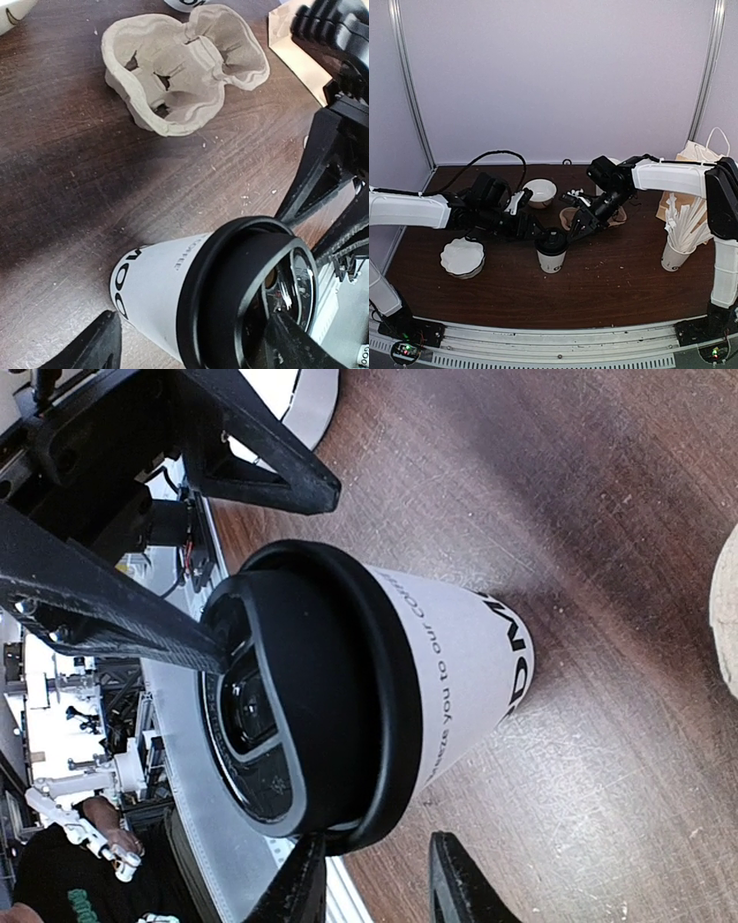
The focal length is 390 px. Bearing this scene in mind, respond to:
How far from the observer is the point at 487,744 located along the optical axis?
185 mm

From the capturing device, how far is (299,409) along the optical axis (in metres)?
0.23

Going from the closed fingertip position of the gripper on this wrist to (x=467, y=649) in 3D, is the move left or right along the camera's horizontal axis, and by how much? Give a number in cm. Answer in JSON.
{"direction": "right", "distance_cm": 2.4}

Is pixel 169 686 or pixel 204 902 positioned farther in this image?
pixel 204 902

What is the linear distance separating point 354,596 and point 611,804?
5.65 inches

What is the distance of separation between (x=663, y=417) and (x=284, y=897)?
0.20m

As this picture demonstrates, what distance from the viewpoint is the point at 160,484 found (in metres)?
0.55

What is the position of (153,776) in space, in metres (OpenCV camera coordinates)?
(-0.540, 0.325, 0.817)

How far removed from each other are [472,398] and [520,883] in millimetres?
255

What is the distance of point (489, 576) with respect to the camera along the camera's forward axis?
179 millimetres

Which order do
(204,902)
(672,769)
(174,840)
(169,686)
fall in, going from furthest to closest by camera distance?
(174,840) > (204,902) > (169,686) > (672,769)

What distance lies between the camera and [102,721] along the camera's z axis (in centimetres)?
280.5

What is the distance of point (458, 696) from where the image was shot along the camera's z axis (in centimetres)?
9.7

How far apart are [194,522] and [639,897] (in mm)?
549

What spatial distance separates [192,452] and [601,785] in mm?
218

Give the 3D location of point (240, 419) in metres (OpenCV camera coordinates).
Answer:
(-0.043, -0.071, 0.106)

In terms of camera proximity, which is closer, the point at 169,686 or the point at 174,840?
the point at 169,686

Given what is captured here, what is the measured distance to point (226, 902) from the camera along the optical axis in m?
0.56

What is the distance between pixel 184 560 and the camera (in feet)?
1.60

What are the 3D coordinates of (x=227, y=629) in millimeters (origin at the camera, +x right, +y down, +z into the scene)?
(-38, -3, 95)

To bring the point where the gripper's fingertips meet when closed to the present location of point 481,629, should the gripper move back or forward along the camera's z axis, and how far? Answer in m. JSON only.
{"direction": "forward", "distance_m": 0.030}

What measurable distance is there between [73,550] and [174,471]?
1.829ft

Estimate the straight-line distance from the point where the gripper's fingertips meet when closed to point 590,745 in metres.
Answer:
0.11

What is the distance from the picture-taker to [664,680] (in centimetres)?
12.2

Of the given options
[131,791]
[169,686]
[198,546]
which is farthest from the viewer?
[131,791]

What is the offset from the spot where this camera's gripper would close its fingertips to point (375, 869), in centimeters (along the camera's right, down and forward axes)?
(-0.1, 11.2, 16.2)
